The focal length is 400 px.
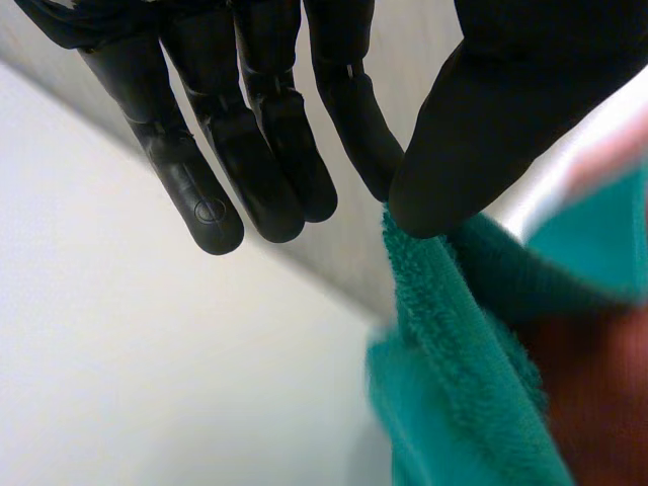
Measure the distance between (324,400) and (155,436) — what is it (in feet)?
0.57

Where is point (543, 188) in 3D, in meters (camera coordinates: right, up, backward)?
(0.258, 0.068, -0.467)

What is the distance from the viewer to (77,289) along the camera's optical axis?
38.7 cm

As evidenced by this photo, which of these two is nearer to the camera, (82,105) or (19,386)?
(19,386)

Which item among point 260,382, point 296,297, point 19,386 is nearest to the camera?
point 19,386

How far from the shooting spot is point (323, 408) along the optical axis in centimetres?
43.2

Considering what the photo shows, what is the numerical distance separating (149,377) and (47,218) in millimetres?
198

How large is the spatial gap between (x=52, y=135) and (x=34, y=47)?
12.4 centimetres

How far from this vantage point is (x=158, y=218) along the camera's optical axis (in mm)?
467

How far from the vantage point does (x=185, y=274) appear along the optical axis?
0.45 meters

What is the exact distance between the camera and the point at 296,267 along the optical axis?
555 mm

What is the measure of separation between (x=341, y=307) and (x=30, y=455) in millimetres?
346

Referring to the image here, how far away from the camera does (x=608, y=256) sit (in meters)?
0.27

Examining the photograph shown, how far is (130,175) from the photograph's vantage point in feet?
1.61

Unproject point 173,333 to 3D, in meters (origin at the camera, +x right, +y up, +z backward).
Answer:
(-0.156, -0.090, -0.409)

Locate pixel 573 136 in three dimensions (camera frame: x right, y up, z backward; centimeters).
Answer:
(30.2, 13.4, -47.9)

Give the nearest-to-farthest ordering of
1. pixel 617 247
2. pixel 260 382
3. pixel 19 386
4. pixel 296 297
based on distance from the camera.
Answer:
pixel 617 247 < pixel 19 386 < pixel 260 382 < pixel 296 297

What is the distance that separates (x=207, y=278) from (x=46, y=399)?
0.606ft

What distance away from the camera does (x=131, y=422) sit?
0.35 metres

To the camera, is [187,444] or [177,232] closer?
[187,444]

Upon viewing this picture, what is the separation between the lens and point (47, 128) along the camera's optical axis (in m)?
0.48

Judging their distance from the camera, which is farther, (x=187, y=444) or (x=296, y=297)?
(x=296, y=297)

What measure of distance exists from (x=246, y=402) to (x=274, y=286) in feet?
0.47
